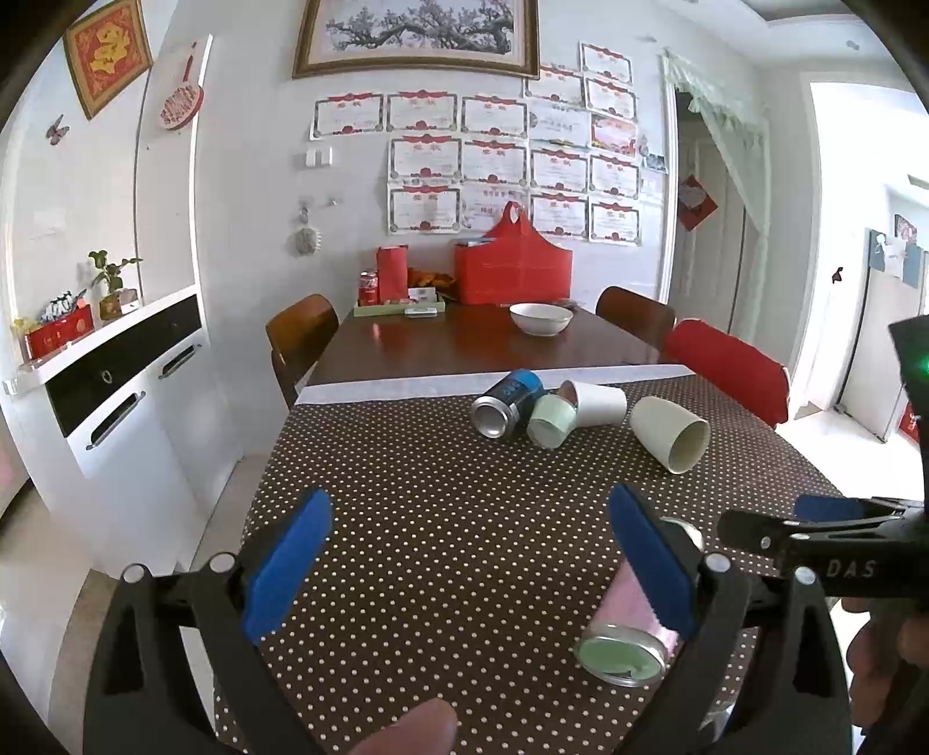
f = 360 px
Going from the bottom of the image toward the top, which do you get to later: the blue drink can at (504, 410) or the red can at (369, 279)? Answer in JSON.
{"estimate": "the red can"}
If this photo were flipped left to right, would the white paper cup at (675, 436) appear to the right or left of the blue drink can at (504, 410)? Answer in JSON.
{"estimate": "left"}
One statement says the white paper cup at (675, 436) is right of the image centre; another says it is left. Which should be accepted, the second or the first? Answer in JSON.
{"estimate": "the first"}
